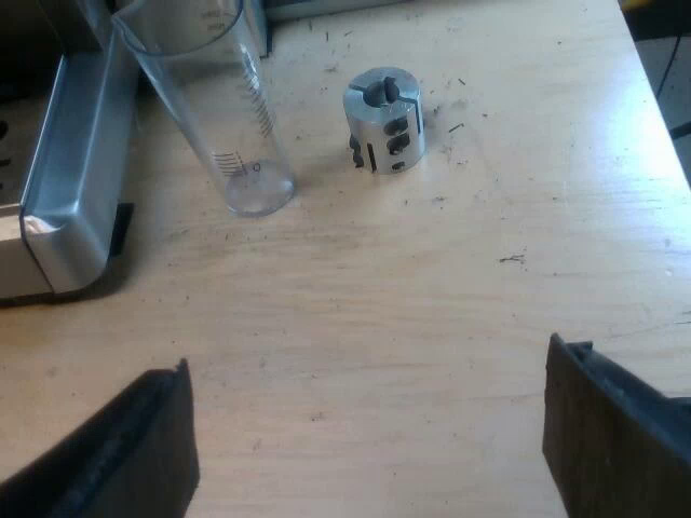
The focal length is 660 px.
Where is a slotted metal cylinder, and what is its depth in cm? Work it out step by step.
Position in the image: (384, 120)
Opposite edges: (377, 68), (392, 173)
Apparent size = √((392 - 377)² + (173 - 68)²) = 106 px
Physical size ≈ 5.5 cm
Distance = focal length · physical size / apparent size = 660 · 5.5 / 106 = 34.2 cm
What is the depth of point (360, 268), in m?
0.332
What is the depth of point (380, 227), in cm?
34.4
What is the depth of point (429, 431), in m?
0.281
